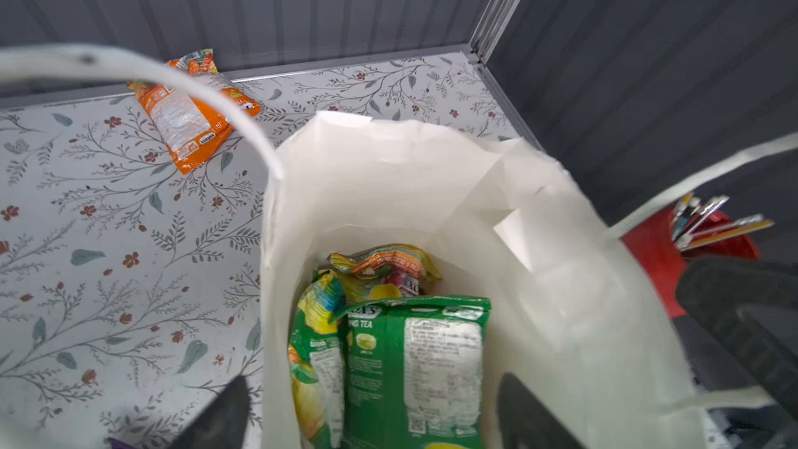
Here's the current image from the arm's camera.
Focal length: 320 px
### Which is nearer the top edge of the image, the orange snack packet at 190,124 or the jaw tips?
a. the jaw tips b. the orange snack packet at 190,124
b

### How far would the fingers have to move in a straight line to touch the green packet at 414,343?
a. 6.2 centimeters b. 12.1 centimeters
b

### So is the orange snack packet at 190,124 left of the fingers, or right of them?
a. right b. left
b

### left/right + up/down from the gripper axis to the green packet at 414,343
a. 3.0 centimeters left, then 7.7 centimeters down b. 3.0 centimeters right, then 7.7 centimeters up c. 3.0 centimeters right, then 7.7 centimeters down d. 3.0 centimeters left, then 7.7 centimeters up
c

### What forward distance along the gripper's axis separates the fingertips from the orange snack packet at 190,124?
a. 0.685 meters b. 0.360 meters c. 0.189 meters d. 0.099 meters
b

